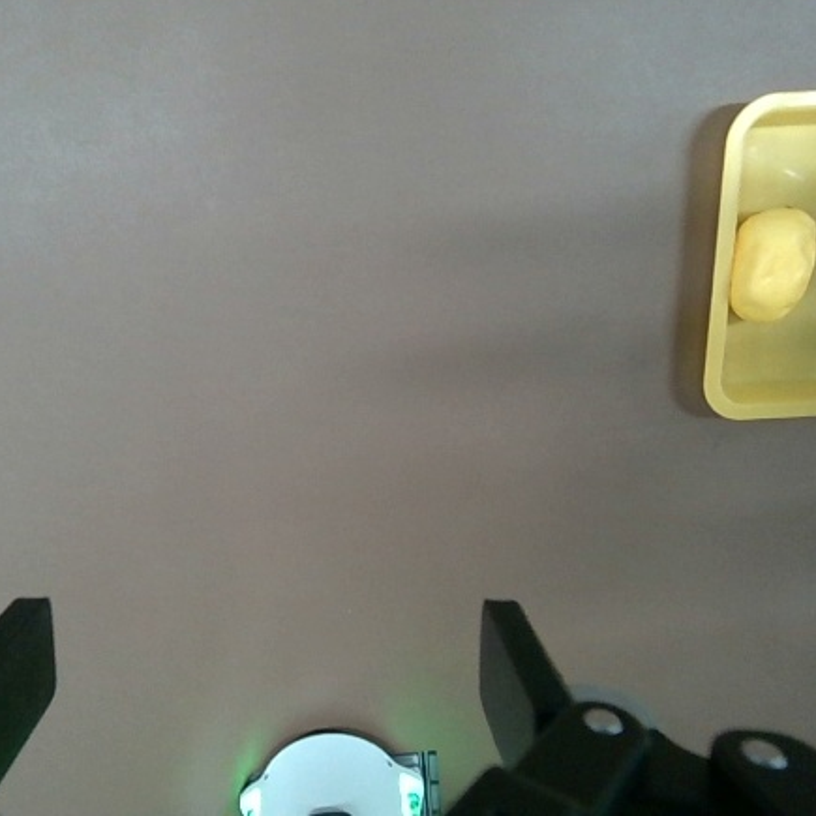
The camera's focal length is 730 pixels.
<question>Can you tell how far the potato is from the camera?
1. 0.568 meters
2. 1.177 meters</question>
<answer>1</answer>
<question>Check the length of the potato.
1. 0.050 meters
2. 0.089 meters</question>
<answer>2</answer>
